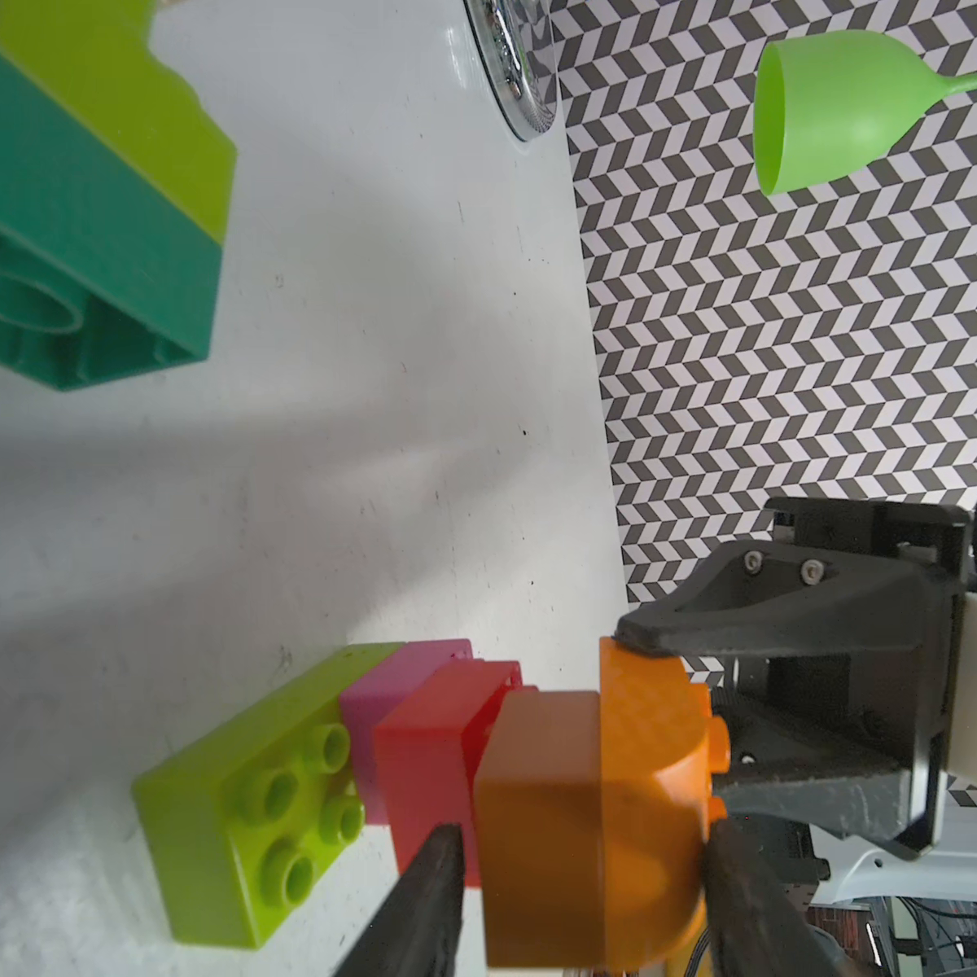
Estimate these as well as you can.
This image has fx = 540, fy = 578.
### Gripper pointing at the pink brick seen at column 381, row 690 with under 2.5 centimeters of offset from its axis?
No

### How far forward, along the gripper's axis, is the pink brick seen at column 381, row 690 from the tips of the jaws?
3.4 centimeters along the approach axis.

